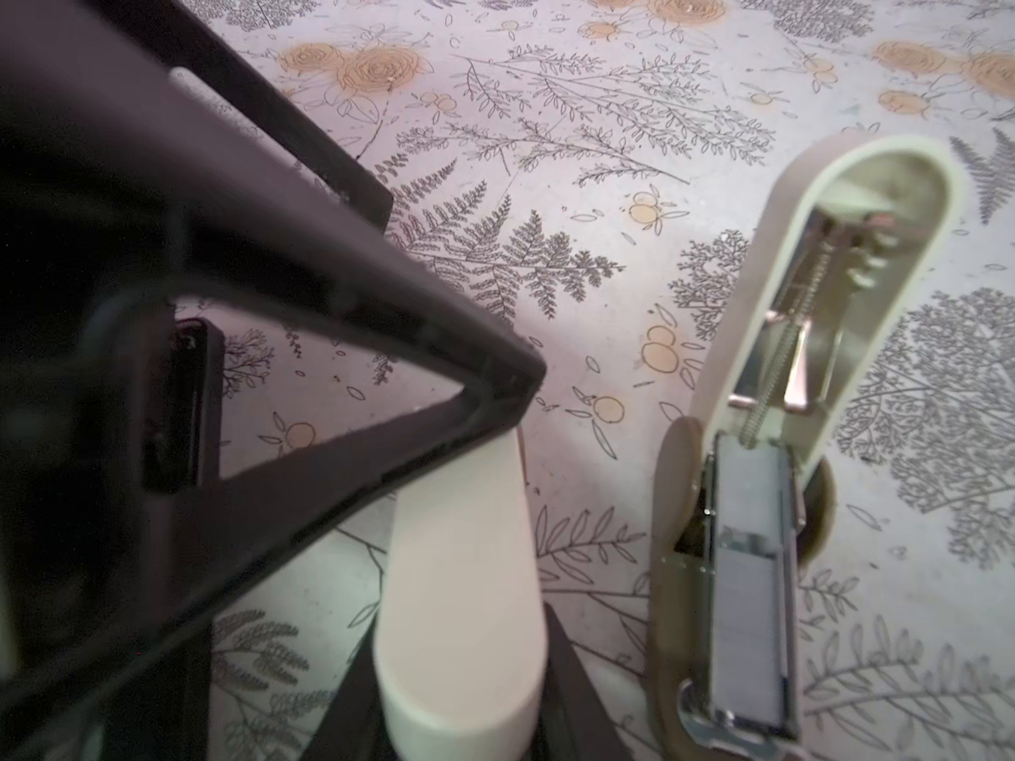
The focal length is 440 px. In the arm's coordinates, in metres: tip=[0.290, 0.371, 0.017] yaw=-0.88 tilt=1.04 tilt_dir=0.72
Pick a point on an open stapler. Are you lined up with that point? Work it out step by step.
Open stapler: pixel (749, 516)
Spot straight below the gripper: (463, 633)
Offset right in the image ≈ 0.060 m
Offset up in the image ≈ 0.018 m
Image right, in the arm's axes = (cos(yaw), sin(yaw)) = (cos(-0.88), sin(-0.88)) = (0.637, -0.771)
Image up, in the arm's axes = (-sin(yaw), cos(yaw)) = (0.771, 0.637)
Move = offset right × image right + offset up × image up = 0.060 × (0.637, -0.771) + 0.018 × (0.771, 0.637) = (0.052, -0.035) m
Target = tip + move = (0.290, 0.371) + (0.052, -0.035) = (0.342, 0.336) m
Length of the move = √(0.052² + (-0.035)²) = 0.063 m
Lined up (within 0.02 m)? 0.063 ≥ 0.02, so no
